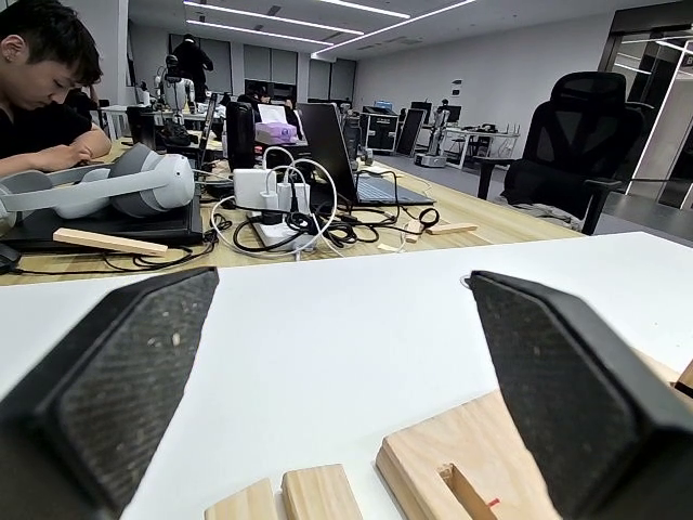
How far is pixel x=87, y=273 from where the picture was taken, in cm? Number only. 43.7
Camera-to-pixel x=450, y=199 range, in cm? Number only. 107.2
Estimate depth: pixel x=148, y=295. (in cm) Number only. 6.6
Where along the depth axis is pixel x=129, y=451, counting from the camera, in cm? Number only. 5.9
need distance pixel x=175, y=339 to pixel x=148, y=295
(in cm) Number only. 1.4
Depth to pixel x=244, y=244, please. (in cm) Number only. 57.5
